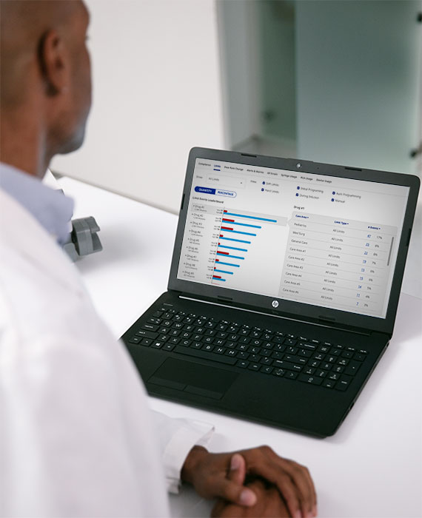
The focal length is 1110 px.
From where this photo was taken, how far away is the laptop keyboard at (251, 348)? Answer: 153.4 cm.
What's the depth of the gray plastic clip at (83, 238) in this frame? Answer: 183.1 cm.
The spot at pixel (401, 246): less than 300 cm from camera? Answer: Yes.
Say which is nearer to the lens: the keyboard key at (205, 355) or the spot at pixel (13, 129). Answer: The spot at pixel (13, 129).
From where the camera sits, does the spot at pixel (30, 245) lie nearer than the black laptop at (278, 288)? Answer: Yes.
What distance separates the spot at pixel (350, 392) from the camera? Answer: 143.9 cm.
